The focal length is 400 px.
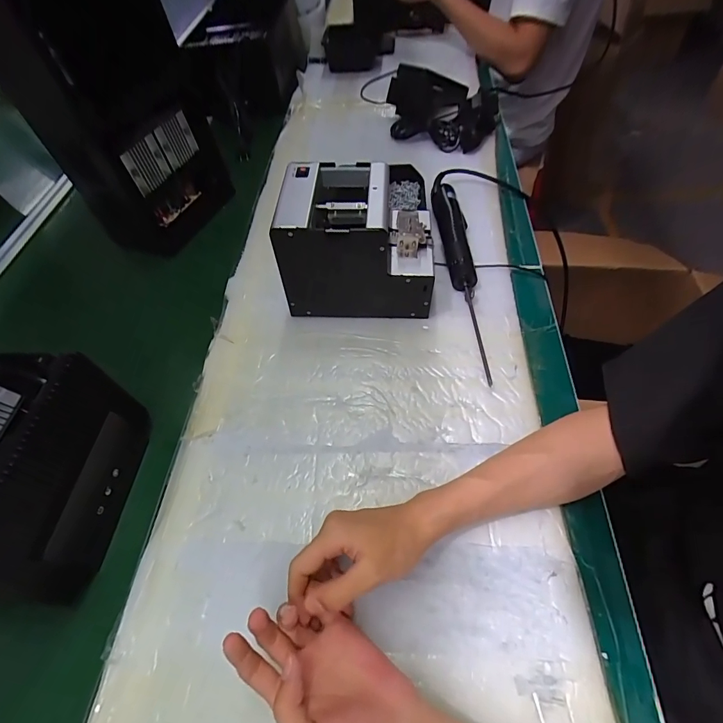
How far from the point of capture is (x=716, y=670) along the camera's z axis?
318 mm

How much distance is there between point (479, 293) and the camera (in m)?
0.539

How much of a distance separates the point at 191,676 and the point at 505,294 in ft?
1.708

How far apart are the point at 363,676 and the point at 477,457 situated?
0.705 feet

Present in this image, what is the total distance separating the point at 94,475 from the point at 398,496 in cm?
29.2

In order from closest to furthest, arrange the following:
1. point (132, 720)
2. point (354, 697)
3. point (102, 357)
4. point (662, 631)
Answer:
point (354, 697), point (132, 720), point (662, 631), point (102, 357)

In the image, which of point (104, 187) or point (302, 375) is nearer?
point (302, 375)

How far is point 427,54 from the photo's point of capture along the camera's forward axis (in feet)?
3.002

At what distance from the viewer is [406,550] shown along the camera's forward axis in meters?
0.319

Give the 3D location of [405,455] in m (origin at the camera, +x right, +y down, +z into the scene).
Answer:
(0.046, 0.098, 0.422)

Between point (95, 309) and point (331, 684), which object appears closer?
point (331, 684)

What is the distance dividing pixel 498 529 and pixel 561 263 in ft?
2.760

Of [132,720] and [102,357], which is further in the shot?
[102,357]

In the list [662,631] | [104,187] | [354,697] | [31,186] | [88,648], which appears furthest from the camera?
[31,186]

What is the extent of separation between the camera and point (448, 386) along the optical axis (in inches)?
18.34

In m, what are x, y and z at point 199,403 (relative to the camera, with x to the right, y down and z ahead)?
(-0.185, 0.048, 0.464)

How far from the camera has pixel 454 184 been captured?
652mm

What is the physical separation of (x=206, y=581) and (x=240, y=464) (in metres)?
0.109

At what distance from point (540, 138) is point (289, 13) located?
745 millimetres

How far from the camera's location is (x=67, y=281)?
28.28 inches

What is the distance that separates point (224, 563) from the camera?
370mm

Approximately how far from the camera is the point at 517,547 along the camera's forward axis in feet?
1.207

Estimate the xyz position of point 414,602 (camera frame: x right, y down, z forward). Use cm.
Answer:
(4.5, 20.6, 34.6)
